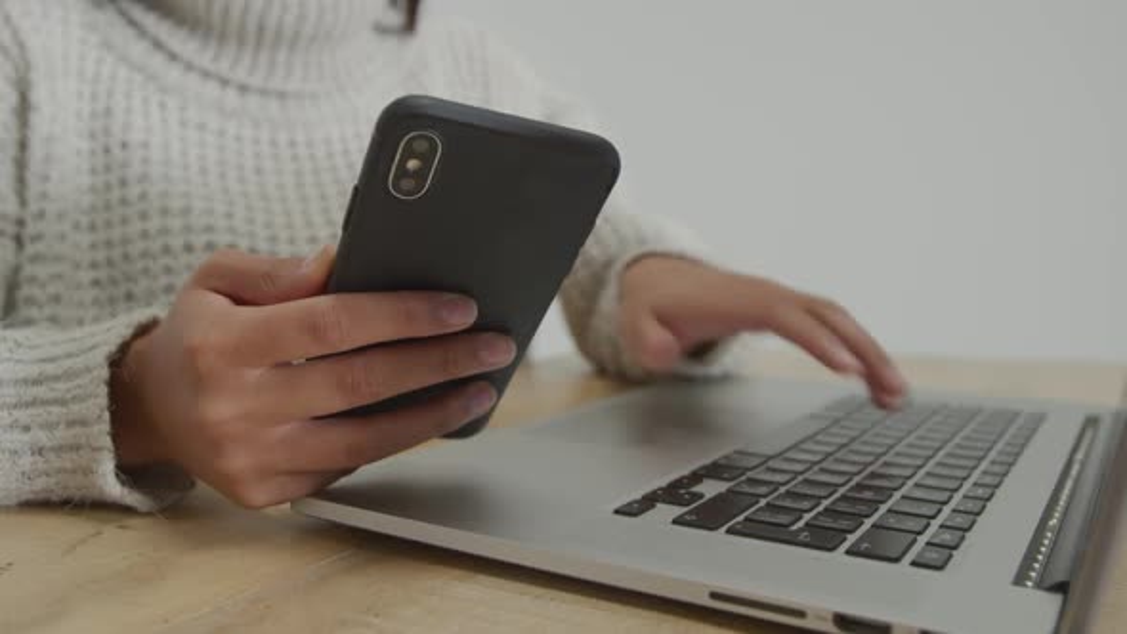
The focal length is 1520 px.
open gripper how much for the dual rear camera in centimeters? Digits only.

1.3

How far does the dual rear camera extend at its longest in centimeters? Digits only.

2.4

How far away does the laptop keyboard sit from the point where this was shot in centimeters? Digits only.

61.2

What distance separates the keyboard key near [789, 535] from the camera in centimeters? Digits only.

52.6

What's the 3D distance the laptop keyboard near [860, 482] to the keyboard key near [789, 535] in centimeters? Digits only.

9.7

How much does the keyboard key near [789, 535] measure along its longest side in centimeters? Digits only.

3.9

